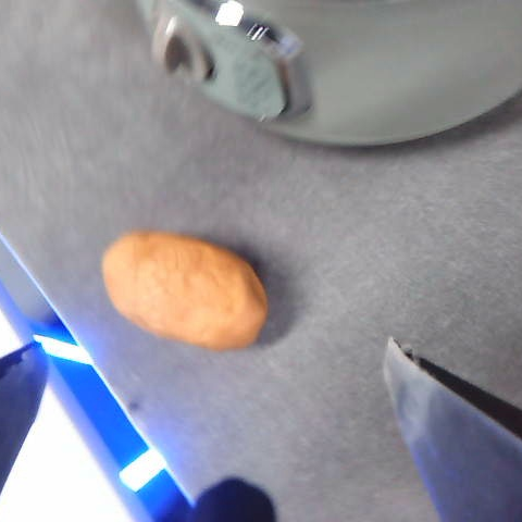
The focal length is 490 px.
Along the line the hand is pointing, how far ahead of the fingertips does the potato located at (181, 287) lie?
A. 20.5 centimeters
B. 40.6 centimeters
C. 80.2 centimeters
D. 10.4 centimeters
D
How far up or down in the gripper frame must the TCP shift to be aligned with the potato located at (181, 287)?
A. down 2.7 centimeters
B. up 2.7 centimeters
A
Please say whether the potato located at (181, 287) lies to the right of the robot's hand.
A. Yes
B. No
B
